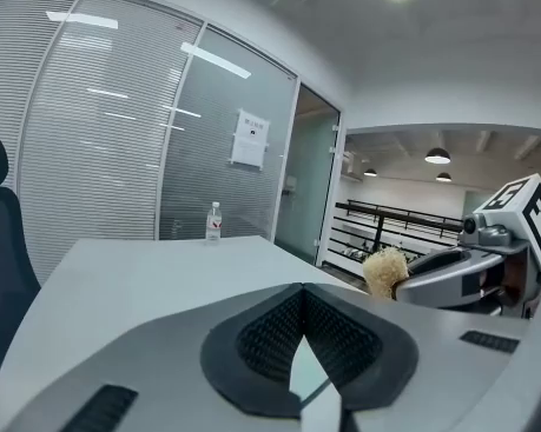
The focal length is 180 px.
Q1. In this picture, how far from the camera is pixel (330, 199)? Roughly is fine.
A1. 2.1 meters or so.

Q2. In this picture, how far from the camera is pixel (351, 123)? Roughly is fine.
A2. 2.0 meters or so.

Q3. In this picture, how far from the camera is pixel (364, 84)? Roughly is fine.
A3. 1.8 meters or so.

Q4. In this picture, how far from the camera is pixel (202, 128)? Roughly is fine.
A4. 1.1 meters or so.

